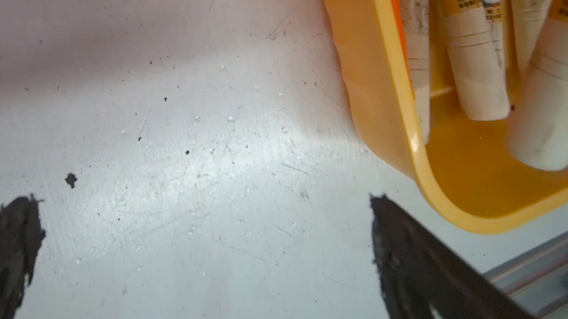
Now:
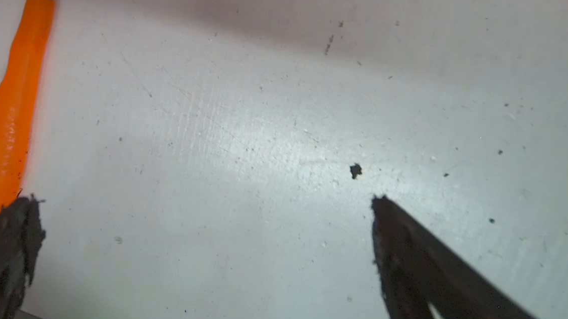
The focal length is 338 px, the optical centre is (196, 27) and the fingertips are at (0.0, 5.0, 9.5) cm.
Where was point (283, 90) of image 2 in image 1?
out of view
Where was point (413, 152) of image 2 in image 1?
[107, 136]
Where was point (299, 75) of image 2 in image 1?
out of view
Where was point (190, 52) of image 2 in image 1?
out of view
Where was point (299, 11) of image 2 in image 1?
out of view
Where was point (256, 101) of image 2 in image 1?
out of view
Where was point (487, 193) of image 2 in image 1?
[174, 134]
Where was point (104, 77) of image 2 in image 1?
out of view
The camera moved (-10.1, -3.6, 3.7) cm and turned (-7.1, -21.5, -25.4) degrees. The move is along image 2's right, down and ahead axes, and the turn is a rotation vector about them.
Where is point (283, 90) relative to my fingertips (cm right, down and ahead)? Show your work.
Match in image 1: out of view, so can't triangulate
Estimated depth ~ 17.8 cm
Right of the camera ~ 4.6 cm
Down from the camera ~ 3.1 cm
Offset = (right, down, depth) - fingertips = (4.6, 3.1, 17.8) - (0.0, 5.0, 9.5) = (4.6, -1.9, 8.3) cm
Would closing now pinch that exact spot? no
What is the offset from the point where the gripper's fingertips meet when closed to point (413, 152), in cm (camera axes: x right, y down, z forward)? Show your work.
Match in image 1: (107, 136)
Lens distortion: small
Corrected for the turn = (107, 136) rotated by (7.1, 21.5, 25.4) degrees = (206, 70)
Parallax in x = 206 - 413 = -207 px
Pixels from centre = 206 - 196 = 10 px
Depth = (focal length * move right - pixels from centre * move ahead) / parallax = (338 * (-10.1) - 10 * 3.7) / (-207) = (-3413.8 - 37) / (-207) = -3450.8 / (-207) = 16.7 cm
Right of the camera ~ 10.7 cm
Down from the camera ~ 5.8 cm
Offset = (right, down, depth) - fingertips = (10.7, 5.8, 16.7) - (0.0, 5.0, 9.5) = (10.7, 0.8, 7.2) cm
Would closing now pinch that exact spot? no
